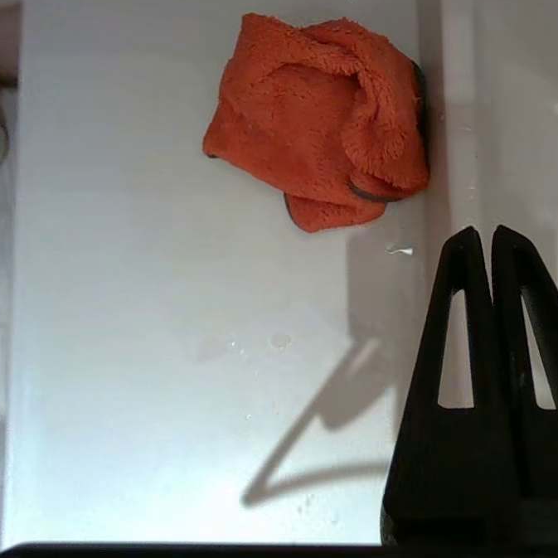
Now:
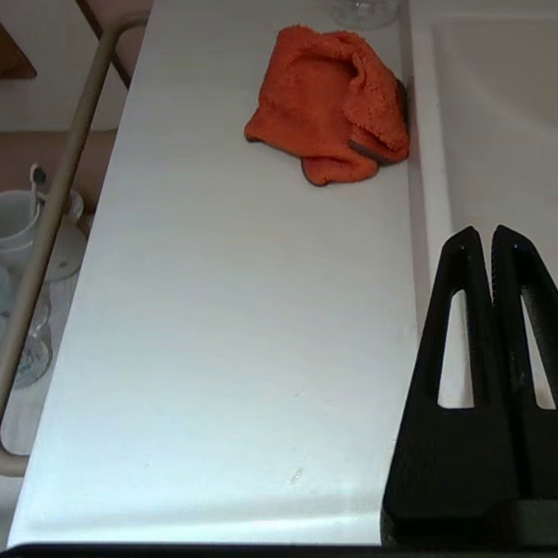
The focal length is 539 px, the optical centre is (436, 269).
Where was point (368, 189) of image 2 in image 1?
[372, 230]
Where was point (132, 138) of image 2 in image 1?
[45, 148]
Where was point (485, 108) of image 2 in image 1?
[523, 95]
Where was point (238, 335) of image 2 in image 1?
[227, 444]
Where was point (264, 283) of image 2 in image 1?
[251, 374]
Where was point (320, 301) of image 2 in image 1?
[321, 396]
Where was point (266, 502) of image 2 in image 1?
out of view
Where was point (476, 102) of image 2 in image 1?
[513, 89]
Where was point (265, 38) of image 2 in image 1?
out of view
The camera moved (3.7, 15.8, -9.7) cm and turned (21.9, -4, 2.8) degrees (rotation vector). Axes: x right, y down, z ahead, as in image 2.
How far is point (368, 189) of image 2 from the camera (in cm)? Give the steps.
Match in image 1: (372, 230)
Lens distortion: small
With the camera's turn undone = (372, 230) rotated by (-21.9, 4, -2.8) degrees = (412, 444)
Disparity in y = 444 - 189 = 255 px
Pixels from centre = 444 - 269 = 175 px
Depth = (focal length * move down - pixels from centre * move ahead) / disparity = (539 * 15.8 - 175 * (-9.7)) / 255 = (8516.2 - (-1697.5)) / 255 = 10213.7 / 255 = 40.1 cm
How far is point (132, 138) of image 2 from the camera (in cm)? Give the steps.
Match in image 1: (45, 148)
Lens distortion: small
With the camera's turn undone = (45, 148) rotated by (-21.9, 4, -2.8) degrees = (101, 375)
Disparity in y = 375 - 138 = 237 px
Pixels from centre = 375 - 269 = 106 px
Depth = (focal length * move down - pixels from centre * move ahead) / disparity = (539 * 15.8 - 106 * (-9.7)) / 237 = (8516.2 - (-1028.2)) / 237 = 9544.4 / 237 = 40.3 cm
